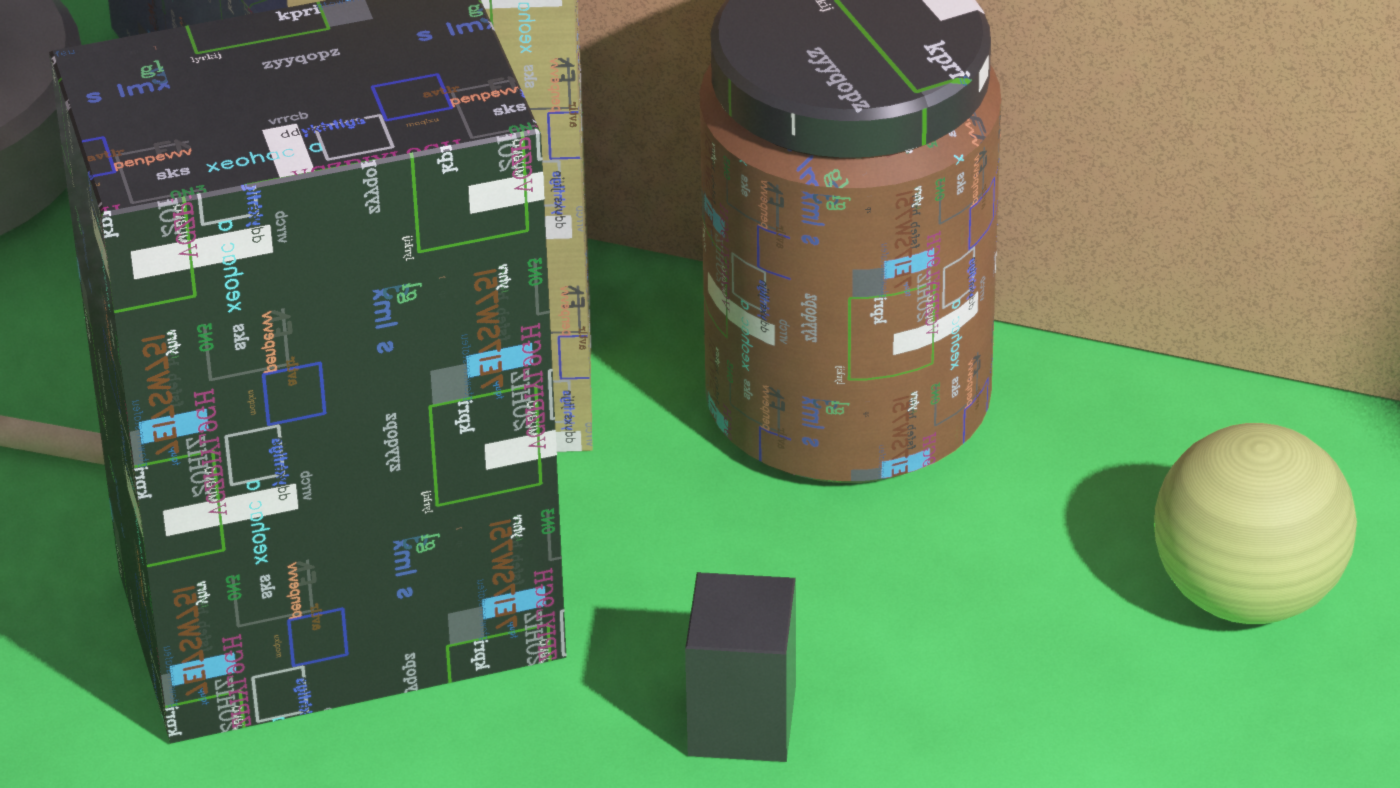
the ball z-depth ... 1.092 metres
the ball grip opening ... 0.049 metres
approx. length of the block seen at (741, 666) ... 0.044 metres
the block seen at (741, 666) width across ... 0.026 metres
